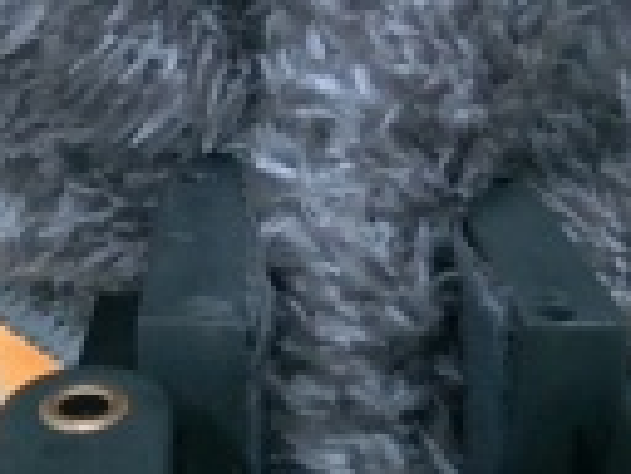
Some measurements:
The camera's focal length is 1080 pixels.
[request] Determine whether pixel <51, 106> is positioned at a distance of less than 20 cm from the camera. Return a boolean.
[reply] True
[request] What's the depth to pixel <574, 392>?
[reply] 7.7 cm.
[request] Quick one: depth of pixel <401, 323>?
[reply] 8.5 cm.
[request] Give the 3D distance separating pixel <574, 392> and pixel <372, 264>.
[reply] 1.9 cm.
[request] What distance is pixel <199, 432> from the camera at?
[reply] 7.6 cm.
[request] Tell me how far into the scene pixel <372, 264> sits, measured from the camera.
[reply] 8.6 cm.
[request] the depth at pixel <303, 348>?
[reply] 8.5 cm.
